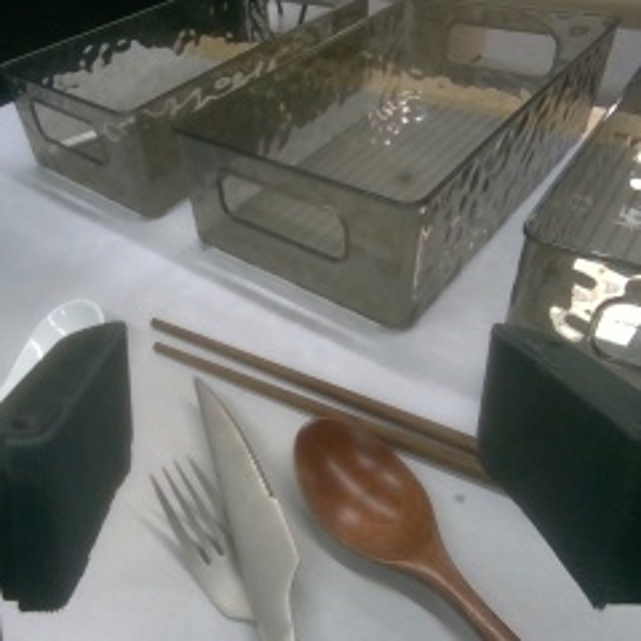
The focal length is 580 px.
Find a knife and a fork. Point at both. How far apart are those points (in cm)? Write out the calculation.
Knife: pixel (260, 527), depth ~ 21.2 cm
Fork: pixel (201, 527), depth ~ 23.0 cm
Difference in the image plane ~ 2.4 cm
Depth difference = 23.0 - 21.2 = 1.8 cm
Straight-line distance = sqrt(difference in the image plane**2 + depth difference**2) = sqrt(2.4**2 + 1.8**2) = 3.0 cm
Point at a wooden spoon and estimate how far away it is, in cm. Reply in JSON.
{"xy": [364, 495], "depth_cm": 21.3}
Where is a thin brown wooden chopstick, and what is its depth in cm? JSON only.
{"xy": [345, 396], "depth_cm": 26.5}
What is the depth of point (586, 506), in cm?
7.4
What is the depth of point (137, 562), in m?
0.223
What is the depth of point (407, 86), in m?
0.476
